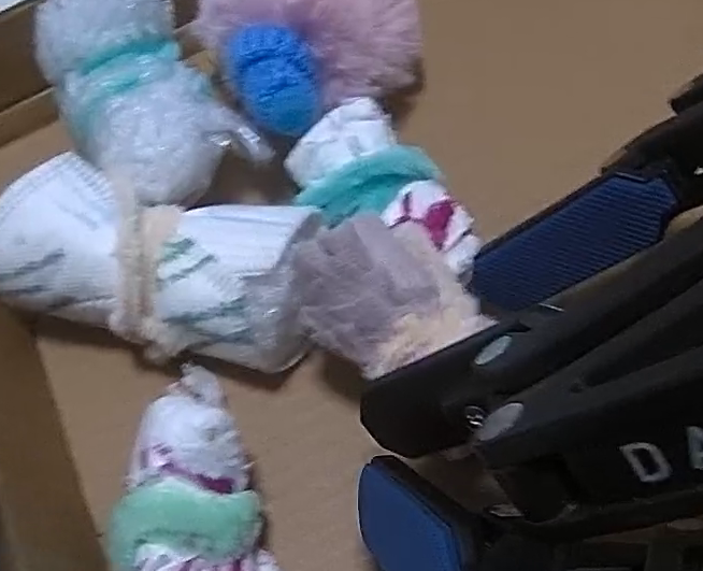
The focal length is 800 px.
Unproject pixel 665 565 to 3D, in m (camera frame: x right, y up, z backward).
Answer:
(0.040, -0.033, -0.091)

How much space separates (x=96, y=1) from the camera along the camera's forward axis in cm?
21.5

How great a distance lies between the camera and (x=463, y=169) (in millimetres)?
235

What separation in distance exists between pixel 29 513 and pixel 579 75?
20.5 cm

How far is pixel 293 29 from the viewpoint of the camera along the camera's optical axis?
21.4 centimetres

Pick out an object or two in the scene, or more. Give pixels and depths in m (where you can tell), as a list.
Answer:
- cream band [434, 334]
- shallow cardboard box [548, 9]: 0.264 m
- green band [189, 520]
- white mask roll [129, 272]: 0.187 m
- pink pompom [312, 19]: 0.212 m

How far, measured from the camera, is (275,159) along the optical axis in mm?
235

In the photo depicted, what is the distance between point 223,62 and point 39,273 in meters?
0.079

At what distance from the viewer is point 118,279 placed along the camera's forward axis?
0.189m

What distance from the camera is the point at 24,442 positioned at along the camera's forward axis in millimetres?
175

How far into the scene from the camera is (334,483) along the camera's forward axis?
195mm

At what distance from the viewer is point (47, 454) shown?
18.6 cm

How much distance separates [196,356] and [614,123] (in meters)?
0.144

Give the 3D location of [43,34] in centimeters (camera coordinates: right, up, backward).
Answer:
(-8.7, 7.5, -21.9)

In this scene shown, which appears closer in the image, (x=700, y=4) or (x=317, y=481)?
(x=317, y=481)

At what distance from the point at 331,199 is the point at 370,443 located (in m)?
0.060

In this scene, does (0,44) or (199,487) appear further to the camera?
(0,44)
